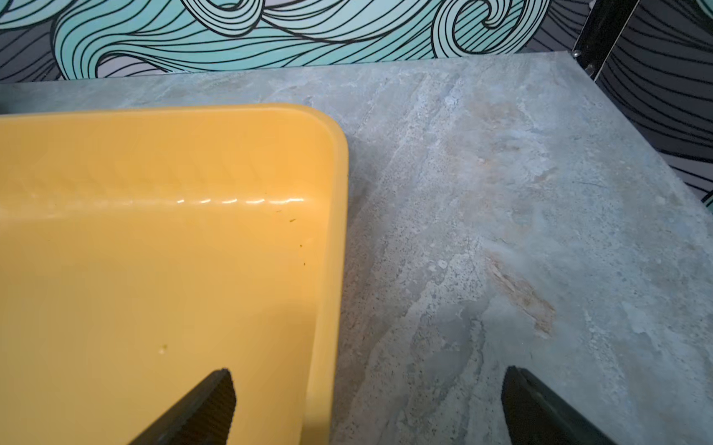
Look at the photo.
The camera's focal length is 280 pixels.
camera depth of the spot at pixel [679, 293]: 6 in
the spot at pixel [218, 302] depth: 7 in
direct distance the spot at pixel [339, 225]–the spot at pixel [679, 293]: 8 in
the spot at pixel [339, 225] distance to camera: 5 in
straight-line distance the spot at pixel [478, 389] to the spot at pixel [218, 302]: 6 in
